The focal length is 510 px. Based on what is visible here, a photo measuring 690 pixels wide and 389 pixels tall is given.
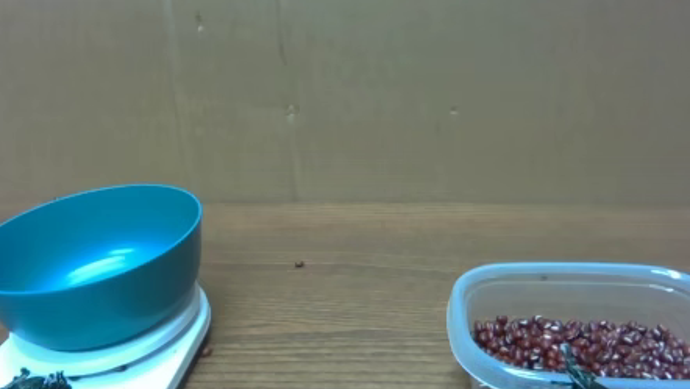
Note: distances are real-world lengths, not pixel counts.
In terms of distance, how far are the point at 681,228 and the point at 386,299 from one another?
321 millimetres

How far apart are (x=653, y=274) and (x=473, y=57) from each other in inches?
12.09

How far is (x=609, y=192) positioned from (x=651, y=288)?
28.4cm

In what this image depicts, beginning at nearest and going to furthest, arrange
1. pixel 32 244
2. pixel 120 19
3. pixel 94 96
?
pixel 32 244 → pixel 120 19 → pixel 94 96

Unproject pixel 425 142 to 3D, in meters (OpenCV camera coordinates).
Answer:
(0.092, -0.059, 0.596)

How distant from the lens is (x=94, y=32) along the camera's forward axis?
604 mm

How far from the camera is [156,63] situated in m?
0.61

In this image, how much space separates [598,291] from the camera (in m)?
0.34

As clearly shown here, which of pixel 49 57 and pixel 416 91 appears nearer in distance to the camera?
pixel 416 91

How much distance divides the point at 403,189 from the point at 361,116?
10.3cm

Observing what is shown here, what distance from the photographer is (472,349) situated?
266 millimetres

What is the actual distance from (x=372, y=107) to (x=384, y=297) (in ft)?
0.80

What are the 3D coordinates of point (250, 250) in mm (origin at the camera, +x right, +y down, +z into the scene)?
(-101, 60, 533)

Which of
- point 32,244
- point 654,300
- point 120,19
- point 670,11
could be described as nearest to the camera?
point 654,300

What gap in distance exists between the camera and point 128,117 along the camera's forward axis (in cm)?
63.9

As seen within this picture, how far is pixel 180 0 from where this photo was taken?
577 millimetres

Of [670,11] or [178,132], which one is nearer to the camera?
[670,11]

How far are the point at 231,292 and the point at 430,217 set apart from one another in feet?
0.80

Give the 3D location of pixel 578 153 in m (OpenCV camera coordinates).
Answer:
(0.257, -0.044, 0.575)

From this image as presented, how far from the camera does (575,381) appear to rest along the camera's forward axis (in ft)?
0.78

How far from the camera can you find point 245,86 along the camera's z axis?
603 millimetres

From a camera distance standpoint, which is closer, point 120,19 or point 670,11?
point 670,11

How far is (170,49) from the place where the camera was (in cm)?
59.9
